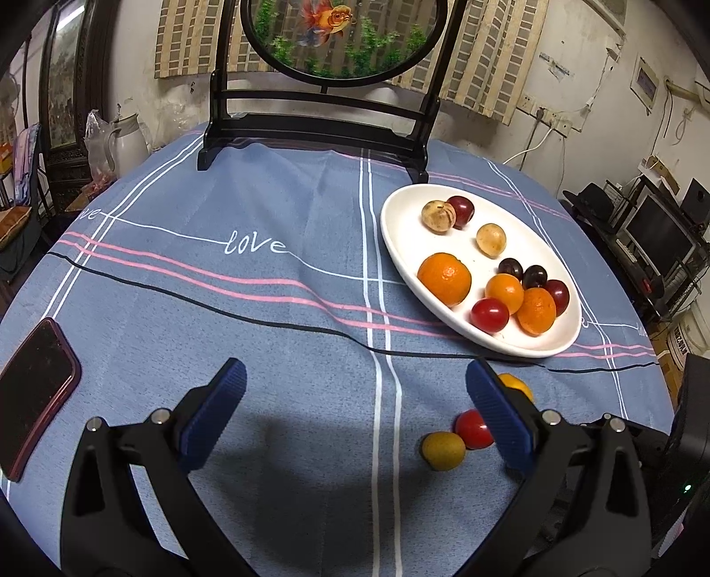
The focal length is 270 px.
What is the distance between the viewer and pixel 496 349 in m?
0.181

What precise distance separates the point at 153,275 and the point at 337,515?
0.742ft

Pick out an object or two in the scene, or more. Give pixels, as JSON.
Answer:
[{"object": "dark phone", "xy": [33, 391]}, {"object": "white jug", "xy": [127, 140]}]

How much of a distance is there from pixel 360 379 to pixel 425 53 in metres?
0.432

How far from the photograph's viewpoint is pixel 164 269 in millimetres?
195

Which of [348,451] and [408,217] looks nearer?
[348,451]

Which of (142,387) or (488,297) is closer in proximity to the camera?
(142,387)

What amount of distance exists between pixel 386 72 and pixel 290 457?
0.460 m

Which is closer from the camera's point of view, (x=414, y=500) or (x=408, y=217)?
(x=414, y=500)

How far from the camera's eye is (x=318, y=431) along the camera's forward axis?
0.145 metres

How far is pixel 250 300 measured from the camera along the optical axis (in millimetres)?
198

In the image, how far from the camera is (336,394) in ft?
0.541

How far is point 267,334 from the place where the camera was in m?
0.183

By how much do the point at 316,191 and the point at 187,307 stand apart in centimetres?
20.6

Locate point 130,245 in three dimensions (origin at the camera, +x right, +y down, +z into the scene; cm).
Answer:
(-22.2, -3.6, 20.1)

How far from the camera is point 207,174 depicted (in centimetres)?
31.8

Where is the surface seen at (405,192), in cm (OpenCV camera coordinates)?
(5.8, -10.3, 30.1)

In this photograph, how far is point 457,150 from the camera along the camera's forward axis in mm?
555
